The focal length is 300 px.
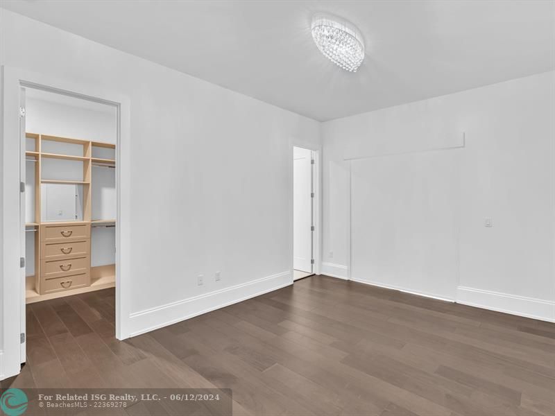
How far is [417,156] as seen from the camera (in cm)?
435

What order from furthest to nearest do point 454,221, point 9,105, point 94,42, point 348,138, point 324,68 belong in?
point 348,138 > point 454,221 > point 324,68 > point 94,42 > point 9,105

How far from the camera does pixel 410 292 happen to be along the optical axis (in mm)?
4410

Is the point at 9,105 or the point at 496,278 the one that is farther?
the point at 496,278

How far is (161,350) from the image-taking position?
8.81 feet

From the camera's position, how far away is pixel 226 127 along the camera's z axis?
3.84 m

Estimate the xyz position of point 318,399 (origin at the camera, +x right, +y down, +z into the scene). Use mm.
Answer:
(283, 1311, 2035)

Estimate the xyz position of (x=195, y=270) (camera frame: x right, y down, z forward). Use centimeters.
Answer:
(-97, 74, 353)

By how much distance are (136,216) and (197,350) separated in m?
1.43

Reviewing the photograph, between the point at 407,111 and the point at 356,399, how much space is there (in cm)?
388

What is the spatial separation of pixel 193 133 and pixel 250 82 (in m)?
0.94

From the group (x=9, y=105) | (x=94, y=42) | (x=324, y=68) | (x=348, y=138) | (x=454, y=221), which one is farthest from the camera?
(x=348, y=138)

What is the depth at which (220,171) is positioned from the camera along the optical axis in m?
3.78

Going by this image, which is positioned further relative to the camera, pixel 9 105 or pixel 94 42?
pixel 94 42

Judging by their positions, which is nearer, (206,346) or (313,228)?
(206,346)

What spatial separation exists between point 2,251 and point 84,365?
1.10 m

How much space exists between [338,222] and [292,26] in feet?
11.2

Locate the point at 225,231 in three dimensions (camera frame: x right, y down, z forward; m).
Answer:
(-0.67, 0.30, 3.85)

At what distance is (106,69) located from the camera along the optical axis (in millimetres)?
2791

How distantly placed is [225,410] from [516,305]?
3.56m

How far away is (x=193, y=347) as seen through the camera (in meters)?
2.74

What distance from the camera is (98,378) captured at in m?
2.25

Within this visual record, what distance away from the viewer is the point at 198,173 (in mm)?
3541
